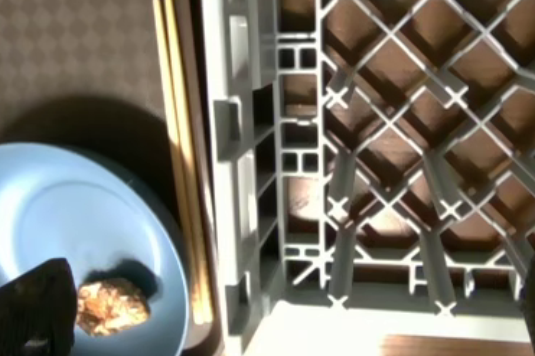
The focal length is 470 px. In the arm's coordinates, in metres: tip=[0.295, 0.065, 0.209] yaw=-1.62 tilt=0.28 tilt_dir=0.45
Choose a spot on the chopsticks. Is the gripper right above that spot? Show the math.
Chopsticks: pixel (178, 128)
Spot straight below the gripper: (350, 120)
Gap right in the image: about -0.118 m
Gap up in the image: about -0.008 m
Image right, in the arm's axes = (cos(yaw), sin(yaw)) = (cos(-1.62), sin(-1.62)) = (-0.049, -0.999)
Image up, in the arm's axes = (-sin(yaw), cos(yaw)) = (0.999, -0.049)
Move = gap right * image right + gap up * image up = -0.118 * (-0.049, -0.999) + (-0.008) * (0.999, -0.049) = (-0.002, 0.118) m
Goal = tip + move = (0.295, 0.065) + (-0.002, 0.118) = (0.293, 0.183) m
Length of the move = sqrt((-0.002)^2 + 0.118^2) = 0.118 m
Lined up (within 0.02 m)? 0.118 >= 0.02, so no
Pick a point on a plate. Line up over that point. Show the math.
Plate: pixel (35, 245)
Spot straight below the gripper: (350, 120)
Gap right in the image: about -0.243 m
Gap up in the image: about -0.106 m
Image right, in the arm's axes = (cos(yaw), sin(yaw)) = (cos(-1.62), sin(-1.62)) = (-0.049, -0.999)
Image up, in the arm's axes = (-sin(yaw), cos(yaw)) = (0.999, -0.049)
Move = gap right * image right + gap up * image up = -0.243 * (-0.049, -0.999) + (-0.106) * (0.999, -0.049) = (-0.094, 0.248) m
Goal = tip + move = (0.295, 0.065) + (-0.094, 0.248) = (0.201, 0.313) m
Length of the move = sqrt((-0.094)^2 + 0.248^2) = 0.265 m
Lined up before the move (within 0.02 m)? 0.265 >= 0.02, so no
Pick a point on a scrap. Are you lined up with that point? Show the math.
Scrap: pixel (113, 300)
Spot straight below the gripper: (350, 120)
Gap right in the image: about -0.166 m
Gap up in the image: about -0.132 m
Image right, in the arm's axes = (cos(yaw), sin(yaw)) = (cos(-1.62), sin(-1.62)) = (-0.049, -0.999)
Image up, in the arm's axes = (-sin(yaw), cos(yaw)) = (0.999, -0.049)
Move = gap right * image right + gap up * image up = -0.166 * (-0.049, -0.999) + (-0.132) * (0.999, -0.049) = (-0.124, 0.172) m
Goal = tip + move = (0.295, 0.065) + (-0.124, 0.172) = (0.171, 0.237) m
Length of the move = sqrt((-0.124)^2 + 0.172^2) = 0.212 m
Lined up (within 0.02 m)? 0.212 >= 0.02, so no
